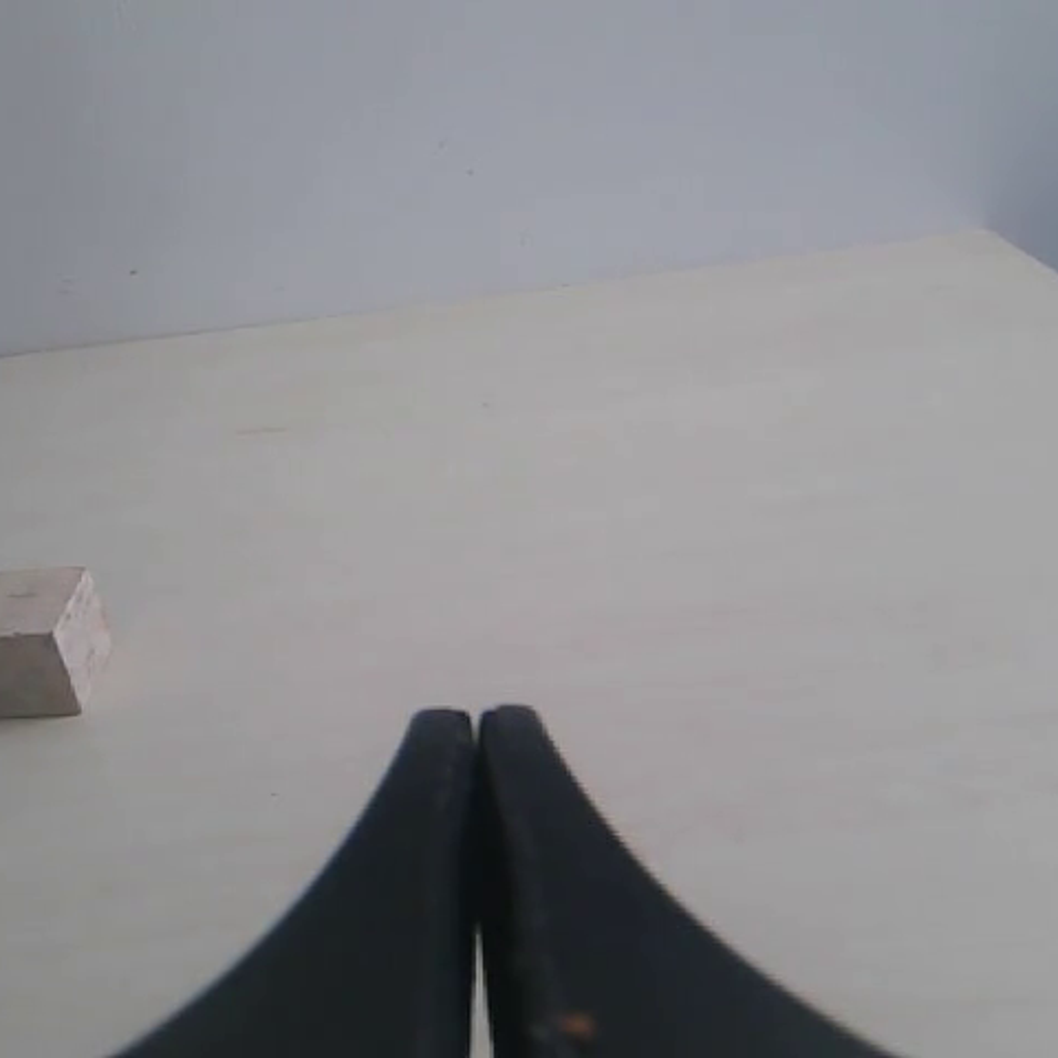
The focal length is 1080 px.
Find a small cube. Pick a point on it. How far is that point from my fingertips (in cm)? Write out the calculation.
Where the fingertips would meet: pixel (476, 791), depth ≈ 12.0 cm
Small cube: pixel (27, 644), depth ≈ 37.5 cm
Forward = object depth − fingertip depth = 37.5 − 12.0 = 25.5 cm
Right of the fingertips ≈ -15.1 cm
Down from the fingertips ≈ 2.1 cm
Straight-line distance = √(forward² + right² + down²) = √(25.5² + (-15.1)² + 2.1²) = 29.7 cm
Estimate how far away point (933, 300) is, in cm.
62.3
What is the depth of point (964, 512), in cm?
45.2
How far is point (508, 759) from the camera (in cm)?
10.2
